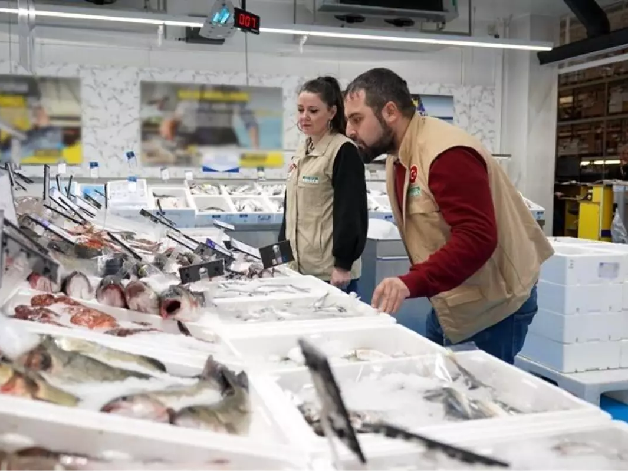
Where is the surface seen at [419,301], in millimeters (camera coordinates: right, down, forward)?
(770, 482, 4792)

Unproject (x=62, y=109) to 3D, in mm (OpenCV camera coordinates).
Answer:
(-3103, -1555, 8035)

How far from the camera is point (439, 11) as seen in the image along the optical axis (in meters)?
8.16

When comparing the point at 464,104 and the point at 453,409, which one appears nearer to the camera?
the point at 453,409

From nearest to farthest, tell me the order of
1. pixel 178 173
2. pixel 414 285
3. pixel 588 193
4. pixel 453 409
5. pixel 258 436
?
1. pixel 258 436
2. pixel 453 409
3. pixel 414 285
4. pixel 178 173
5. pixel 588 193

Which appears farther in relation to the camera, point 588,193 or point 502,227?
point 588,193

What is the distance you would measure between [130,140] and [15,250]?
7.61m

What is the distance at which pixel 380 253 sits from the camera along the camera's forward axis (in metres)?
4.98

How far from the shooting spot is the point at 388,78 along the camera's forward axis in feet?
6.85

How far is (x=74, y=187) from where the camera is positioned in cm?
623

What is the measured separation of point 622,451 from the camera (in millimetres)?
1129

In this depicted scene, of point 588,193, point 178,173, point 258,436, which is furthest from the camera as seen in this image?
point 588,193

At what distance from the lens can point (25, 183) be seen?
13.6ft

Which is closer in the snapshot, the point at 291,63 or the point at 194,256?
the point at 194,256

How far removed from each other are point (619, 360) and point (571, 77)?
37.9 ft

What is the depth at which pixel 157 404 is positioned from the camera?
1.00 meters

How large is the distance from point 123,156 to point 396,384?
7520mm

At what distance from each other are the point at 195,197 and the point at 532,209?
3.95 meters

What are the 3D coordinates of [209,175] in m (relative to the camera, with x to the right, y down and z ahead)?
(-1.38, -0.79, 8.62)

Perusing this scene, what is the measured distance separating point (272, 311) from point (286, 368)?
705 millimetres

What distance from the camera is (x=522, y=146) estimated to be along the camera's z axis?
984 centimetres

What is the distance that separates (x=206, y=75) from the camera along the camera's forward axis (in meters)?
8.54

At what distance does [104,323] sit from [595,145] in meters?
14.3
